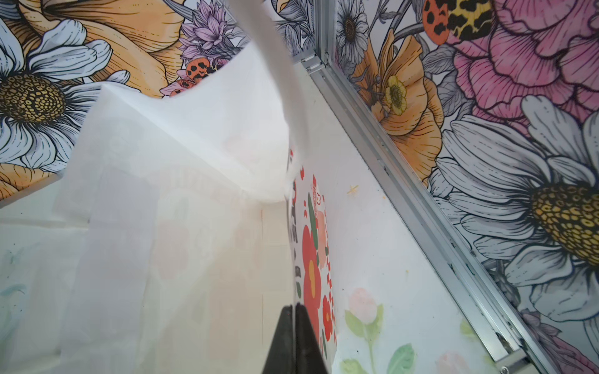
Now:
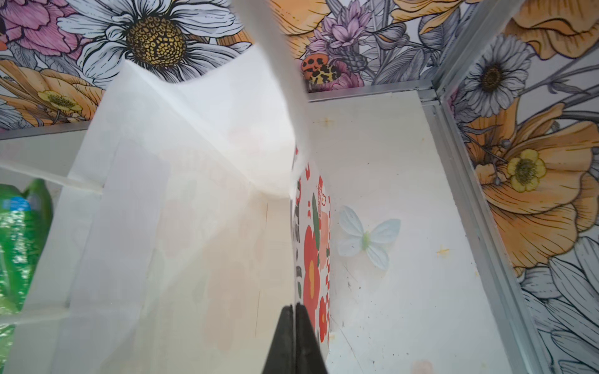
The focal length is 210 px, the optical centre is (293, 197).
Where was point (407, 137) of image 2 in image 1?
[302, 104]
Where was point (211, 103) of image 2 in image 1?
moved
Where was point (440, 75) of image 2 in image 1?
[317, 41]
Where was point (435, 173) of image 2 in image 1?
[332, 126]
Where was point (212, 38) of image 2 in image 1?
[85, 78]
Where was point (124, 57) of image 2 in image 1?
[6, 124]
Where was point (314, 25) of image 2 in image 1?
[176, 34]
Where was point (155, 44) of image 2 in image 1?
[31, 101]
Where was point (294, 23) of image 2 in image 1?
[156, 39]
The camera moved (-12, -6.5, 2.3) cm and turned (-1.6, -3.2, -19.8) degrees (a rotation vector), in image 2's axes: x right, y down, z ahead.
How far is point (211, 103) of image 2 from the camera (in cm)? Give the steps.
In image 1: it moved, so can't triangulate
Depth ≈ 13.5 cm
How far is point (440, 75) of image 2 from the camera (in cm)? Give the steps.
In image 1: (317, 41)
Lens distortion: small, but non-square pixels can throw off triangulation
Depth ≈ 46.1 cm
